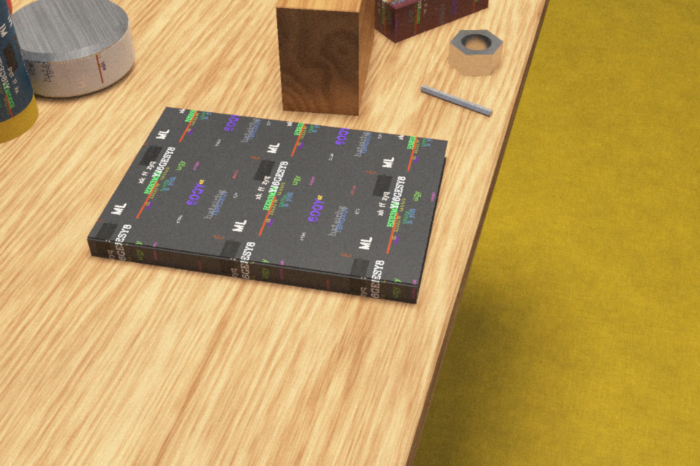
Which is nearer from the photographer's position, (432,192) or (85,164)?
(432,192)

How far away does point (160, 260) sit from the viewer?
0.48 metres

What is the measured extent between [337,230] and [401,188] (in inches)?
1.94

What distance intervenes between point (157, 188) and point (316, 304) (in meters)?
0.12

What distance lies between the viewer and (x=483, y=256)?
164.4 centimetres

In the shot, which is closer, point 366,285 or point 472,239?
point 366,285

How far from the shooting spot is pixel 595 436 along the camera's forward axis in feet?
4.47

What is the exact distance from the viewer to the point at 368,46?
61.2 centimetres

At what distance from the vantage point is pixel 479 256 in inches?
64.73

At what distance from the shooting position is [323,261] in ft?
1.54

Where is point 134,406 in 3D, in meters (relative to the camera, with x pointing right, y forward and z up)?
(-0.100, 0.419, -0.081)

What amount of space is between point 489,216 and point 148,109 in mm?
1201

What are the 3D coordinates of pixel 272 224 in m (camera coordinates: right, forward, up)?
(-0.042, 0.489, 0.005)

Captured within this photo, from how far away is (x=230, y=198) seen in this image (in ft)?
1.66

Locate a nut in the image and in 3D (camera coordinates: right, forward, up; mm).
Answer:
[475,52], at (84, 607, 121)

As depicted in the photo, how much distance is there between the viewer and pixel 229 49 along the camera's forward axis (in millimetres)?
643

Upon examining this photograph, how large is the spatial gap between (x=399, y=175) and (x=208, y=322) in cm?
14.1
